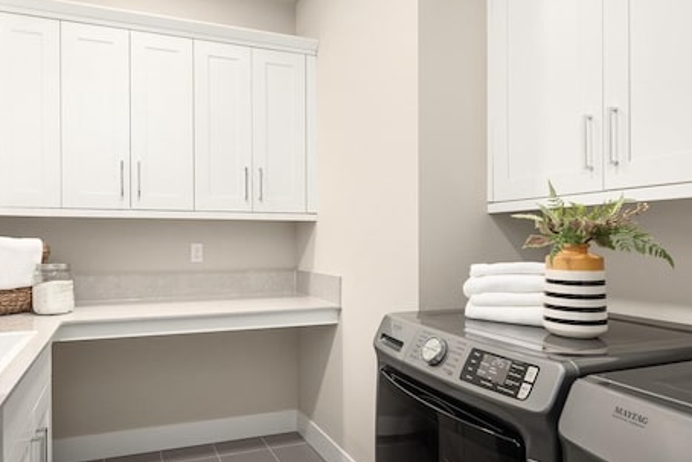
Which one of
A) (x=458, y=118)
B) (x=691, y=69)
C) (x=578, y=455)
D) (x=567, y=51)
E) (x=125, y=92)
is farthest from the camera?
(x=125, y=92)

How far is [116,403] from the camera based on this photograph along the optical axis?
253 cm

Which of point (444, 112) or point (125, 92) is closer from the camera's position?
point (444, 112)

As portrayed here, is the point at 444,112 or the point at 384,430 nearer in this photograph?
the point at 384,430

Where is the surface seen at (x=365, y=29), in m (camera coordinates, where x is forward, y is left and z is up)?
(2.26, -0.08, 0.94)

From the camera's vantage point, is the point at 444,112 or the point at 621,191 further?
the point at 444,112

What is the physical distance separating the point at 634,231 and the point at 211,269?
2223 millimetres

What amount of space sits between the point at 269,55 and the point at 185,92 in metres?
0.54

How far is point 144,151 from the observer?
2.40 m

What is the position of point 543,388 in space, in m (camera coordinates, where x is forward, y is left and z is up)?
(0.97, -0.39, -0.31)

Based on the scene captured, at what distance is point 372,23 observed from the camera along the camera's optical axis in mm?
2190

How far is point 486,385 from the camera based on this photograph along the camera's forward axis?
1.07m

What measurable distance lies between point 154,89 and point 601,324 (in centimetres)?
228

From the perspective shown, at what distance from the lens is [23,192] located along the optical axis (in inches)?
84.0

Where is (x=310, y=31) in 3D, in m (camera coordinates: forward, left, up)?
(2.86, 0.23, 1.20)

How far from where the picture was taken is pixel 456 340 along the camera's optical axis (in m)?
1.23

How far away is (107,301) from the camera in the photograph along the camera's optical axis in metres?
2.50

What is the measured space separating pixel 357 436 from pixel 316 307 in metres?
0.66

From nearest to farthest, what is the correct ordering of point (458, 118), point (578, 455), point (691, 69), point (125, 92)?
point (578, 455) → point (691, 69) → point (458, 118) → point (125, 92)

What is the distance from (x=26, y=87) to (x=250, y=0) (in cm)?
145

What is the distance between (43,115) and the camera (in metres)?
2.18

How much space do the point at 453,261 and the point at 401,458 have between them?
816mm

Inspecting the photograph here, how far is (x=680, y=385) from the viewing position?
903 mm
